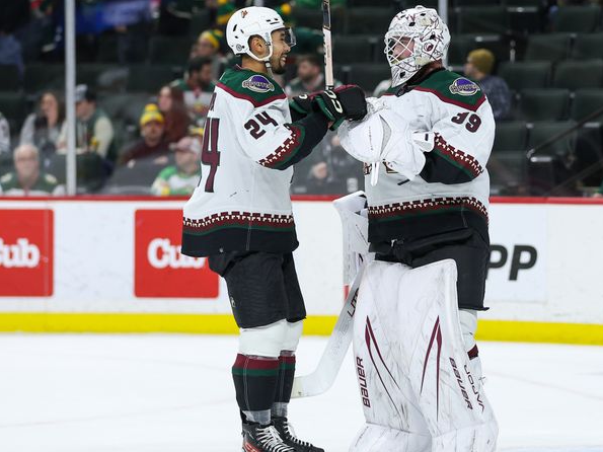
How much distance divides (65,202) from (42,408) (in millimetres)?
6359

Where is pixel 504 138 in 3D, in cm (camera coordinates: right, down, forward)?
(117, -50, 1825)

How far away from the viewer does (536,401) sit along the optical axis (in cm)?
1289

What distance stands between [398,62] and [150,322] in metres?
9.60

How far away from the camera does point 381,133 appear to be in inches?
346

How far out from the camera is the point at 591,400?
12977 mm

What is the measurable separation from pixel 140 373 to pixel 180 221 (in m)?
3.58

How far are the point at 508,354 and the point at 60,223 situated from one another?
11.6 feet

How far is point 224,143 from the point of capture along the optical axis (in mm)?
9325

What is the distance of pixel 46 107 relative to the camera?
19.7 m

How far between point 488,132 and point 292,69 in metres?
10.6

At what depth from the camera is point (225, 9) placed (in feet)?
72.3

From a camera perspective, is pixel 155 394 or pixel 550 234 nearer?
pixel 155 394

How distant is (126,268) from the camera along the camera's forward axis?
18.8m

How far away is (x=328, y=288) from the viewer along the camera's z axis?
18326 mm

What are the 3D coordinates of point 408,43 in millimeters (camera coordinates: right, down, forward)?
(312, -532, 9233)

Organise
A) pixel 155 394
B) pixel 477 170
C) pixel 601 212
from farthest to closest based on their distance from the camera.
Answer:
pixel 601 212, pixel 155 394, pixel 477 170

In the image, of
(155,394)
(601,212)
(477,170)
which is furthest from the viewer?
(601,212)

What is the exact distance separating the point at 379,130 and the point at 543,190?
9.07m

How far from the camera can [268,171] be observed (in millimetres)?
9409

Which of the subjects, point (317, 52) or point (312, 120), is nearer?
point (312, 120)

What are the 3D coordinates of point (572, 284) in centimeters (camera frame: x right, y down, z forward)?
(148, 32, 1734)

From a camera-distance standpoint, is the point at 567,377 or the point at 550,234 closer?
the point at 567,377
